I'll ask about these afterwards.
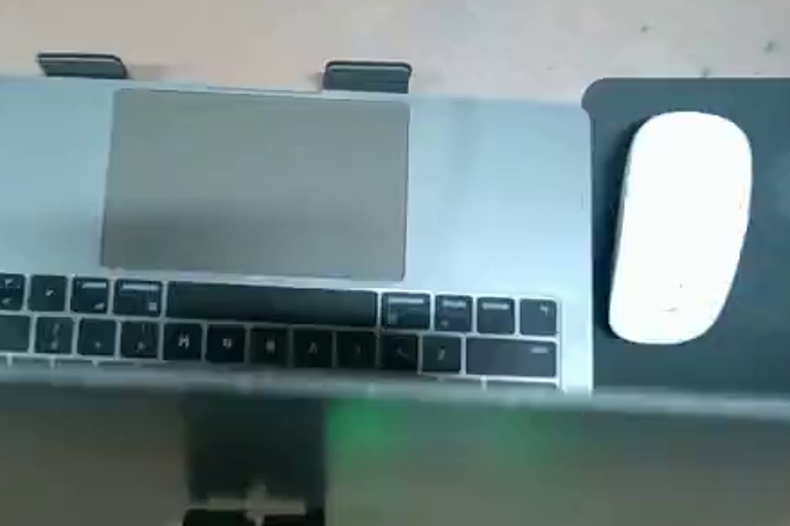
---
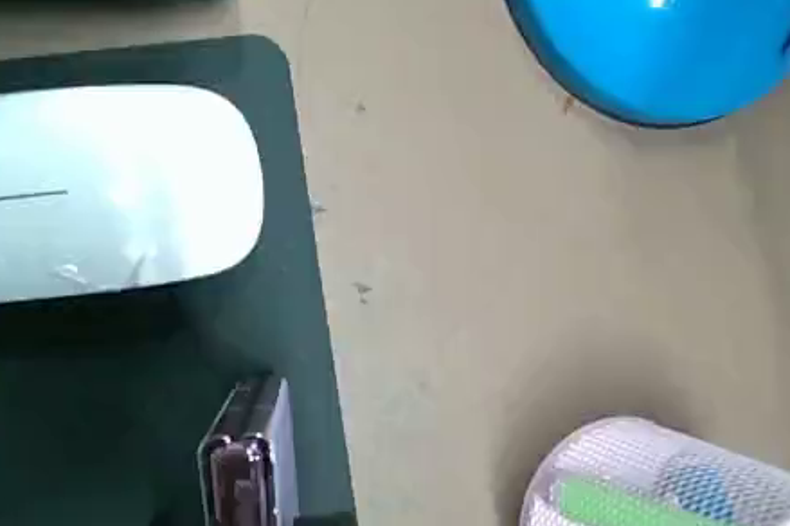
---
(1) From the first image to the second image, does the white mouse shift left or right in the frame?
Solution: left
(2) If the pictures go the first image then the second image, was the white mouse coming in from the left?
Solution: no
